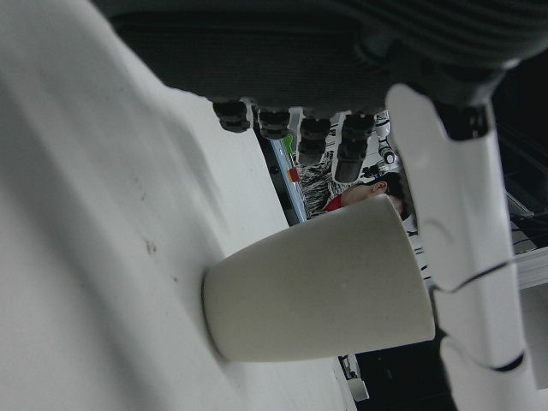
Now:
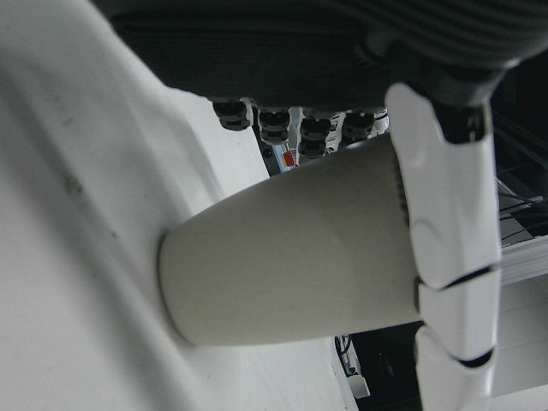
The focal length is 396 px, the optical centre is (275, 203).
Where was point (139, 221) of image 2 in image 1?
[189, 264]
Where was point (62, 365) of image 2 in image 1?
[156, 382]
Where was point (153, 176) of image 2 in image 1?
[195, 223]
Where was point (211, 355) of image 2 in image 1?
[240, 368]
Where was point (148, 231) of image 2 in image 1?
[195, 271]
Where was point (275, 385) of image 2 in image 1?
[287, 392]
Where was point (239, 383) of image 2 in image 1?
[260, 390]
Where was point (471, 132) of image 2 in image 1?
on the gripper
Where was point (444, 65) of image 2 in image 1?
on the gripper
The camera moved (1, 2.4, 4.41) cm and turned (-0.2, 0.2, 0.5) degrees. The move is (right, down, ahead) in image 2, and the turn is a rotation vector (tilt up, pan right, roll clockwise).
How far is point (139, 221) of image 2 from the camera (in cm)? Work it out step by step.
Match in image 1: (189, 264)
Lens distortion: small
Corrected for the turn = (189, 264) rotated by (0.2, -0.2, -0.5) degrees = (188, 263)
Parallax in x = 188 - 139 = 49 px
Pixels from centre = 188 - 275 = -87 px
Depth = (focal length · move right - pixels from centre · move ahead) / parallax = (396 · 1 - (-87) · 4.41) / 49 = (396 - (-383.67)) / 49 = 779.67 / 49 = 15.9 cm
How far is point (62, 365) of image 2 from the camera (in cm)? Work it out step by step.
Match in image 1: (156, 382)
Lens distortion: small
Corrected for the turn = (156, 382) rotated by (0.2, -0.2, -0.5) degrees = (156, 382)
Parallax in x = 156 - 62 = 94 px
Pixels from centre = 156 - 275 = -119 px
Depth = (focal length · move right - pixels from centre · move ahead) / parallax = (396 · 1 - (-119) · 4.41) / 94 = (396 - (-524.79)) / 94 = 920.79 / 94 = 9.8 cm
